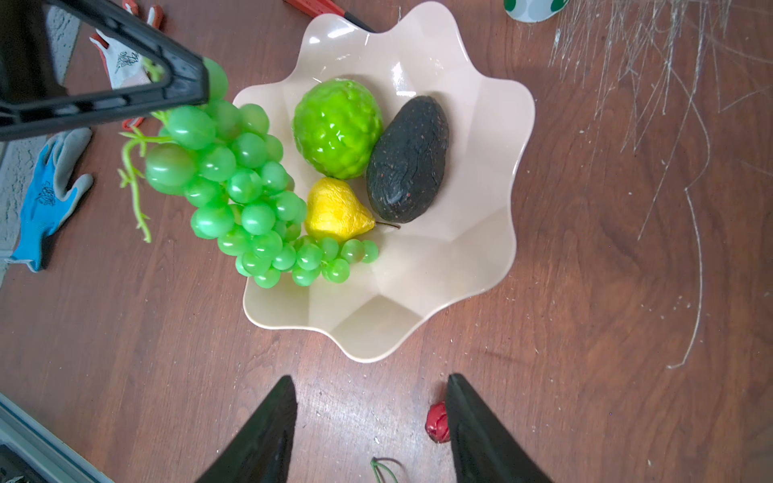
If the avocado at pixel x=408, y=161 is towed to the left on screen, is it being pulled toward the grapes at pixel x=242, y=196? -> Yes
If the arm carries something sideways from the avocado at pixel x=408, y=161 to the grapes at pixel x=242, y=196, which direction does it move across the picture, right or left? -> Left
